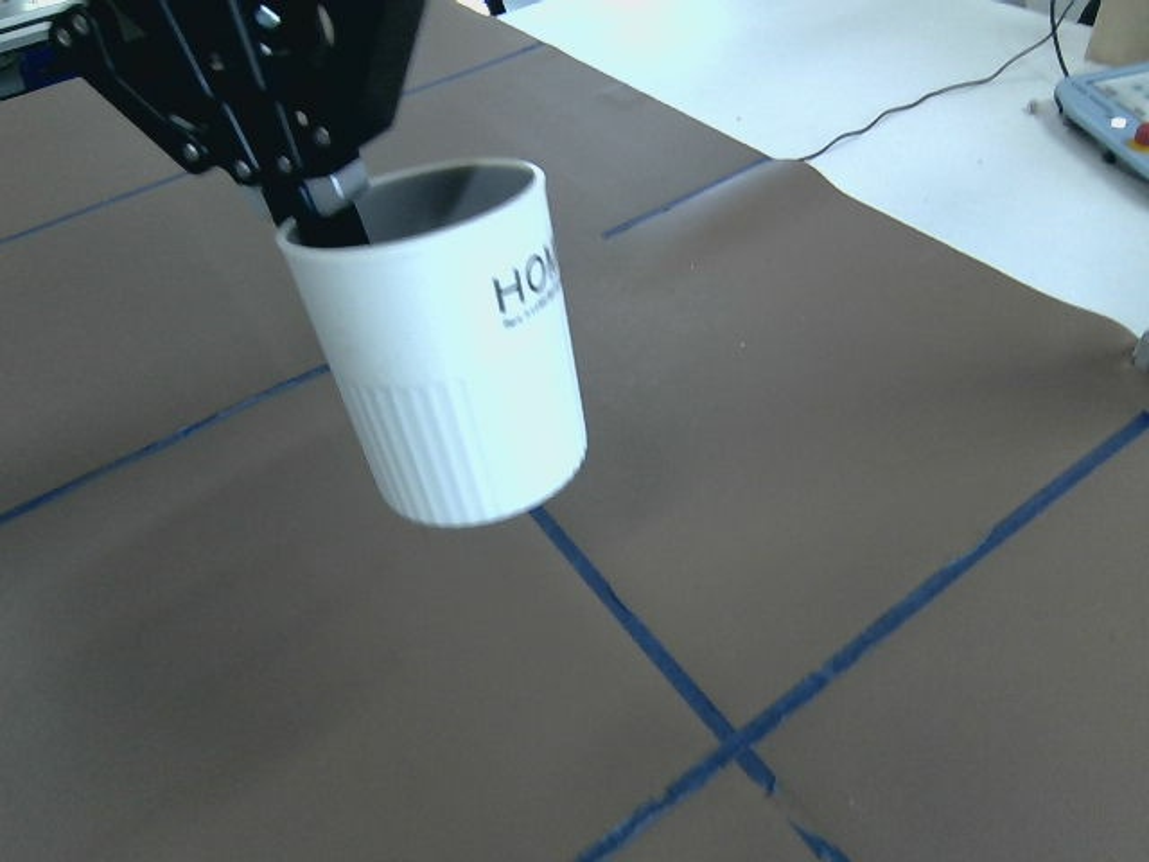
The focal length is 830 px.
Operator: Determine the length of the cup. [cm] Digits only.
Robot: 13.0
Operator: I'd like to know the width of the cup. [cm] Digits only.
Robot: 8.0
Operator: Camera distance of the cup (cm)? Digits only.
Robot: 25.0
